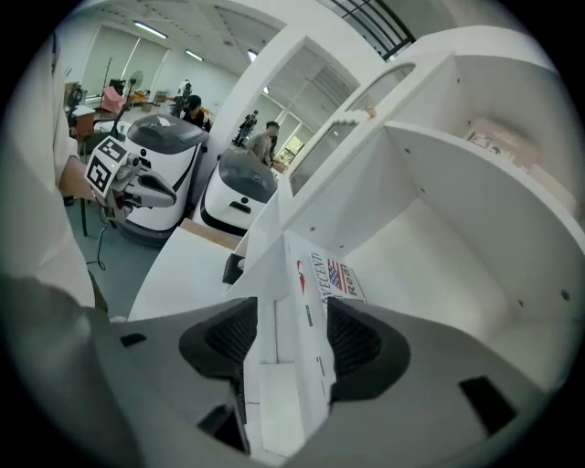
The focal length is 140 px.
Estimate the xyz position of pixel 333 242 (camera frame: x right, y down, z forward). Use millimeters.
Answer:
(119, 32, 389)

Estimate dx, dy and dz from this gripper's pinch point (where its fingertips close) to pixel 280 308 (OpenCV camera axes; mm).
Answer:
(-50, 316, 505)

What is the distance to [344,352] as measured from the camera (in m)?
0.07

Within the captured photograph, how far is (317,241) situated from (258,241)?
13.01 inches

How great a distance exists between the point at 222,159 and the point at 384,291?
1.16 m

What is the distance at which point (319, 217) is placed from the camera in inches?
12.66

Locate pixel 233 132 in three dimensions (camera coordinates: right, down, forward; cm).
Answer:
(-60.3, -102.1, 118.4)

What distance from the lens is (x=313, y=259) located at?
26.0 cm

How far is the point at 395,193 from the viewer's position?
0.29 metres

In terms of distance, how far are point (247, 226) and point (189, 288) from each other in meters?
0.66

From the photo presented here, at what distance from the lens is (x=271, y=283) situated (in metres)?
0.51

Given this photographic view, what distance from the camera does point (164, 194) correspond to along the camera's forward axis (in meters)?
0.21

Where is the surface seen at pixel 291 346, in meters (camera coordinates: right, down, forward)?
(-0.003, 0.456, 0.453)

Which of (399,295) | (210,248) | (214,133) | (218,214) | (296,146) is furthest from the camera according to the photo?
(296,146)

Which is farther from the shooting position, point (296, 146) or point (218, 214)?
point (296, 146)

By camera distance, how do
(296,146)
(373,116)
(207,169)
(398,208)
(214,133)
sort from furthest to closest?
(296,146) > (207,169) > (214,133) > (398,208) > (373,116)

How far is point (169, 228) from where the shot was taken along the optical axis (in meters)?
1.06

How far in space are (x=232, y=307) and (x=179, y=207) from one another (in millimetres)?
1464

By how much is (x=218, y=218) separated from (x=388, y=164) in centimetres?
106.0

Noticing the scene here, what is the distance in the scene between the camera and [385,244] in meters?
0.35

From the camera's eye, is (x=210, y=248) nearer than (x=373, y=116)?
No

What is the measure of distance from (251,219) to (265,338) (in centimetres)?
81.5

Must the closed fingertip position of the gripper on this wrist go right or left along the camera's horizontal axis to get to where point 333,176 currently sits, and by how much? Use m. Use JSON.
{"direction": "right", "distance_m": 0.089}

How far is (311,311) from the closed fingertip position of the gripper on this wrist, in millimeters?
136

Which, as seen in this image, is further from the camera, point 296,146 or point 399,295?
point 296,146

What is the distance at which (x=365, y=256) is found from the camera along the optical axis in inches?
15.22

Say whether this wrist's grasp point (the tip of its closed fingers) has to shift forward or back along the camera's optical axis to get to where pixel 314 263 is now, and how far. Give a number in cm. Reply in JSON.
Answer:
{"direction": "forward", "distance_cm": 14.5}
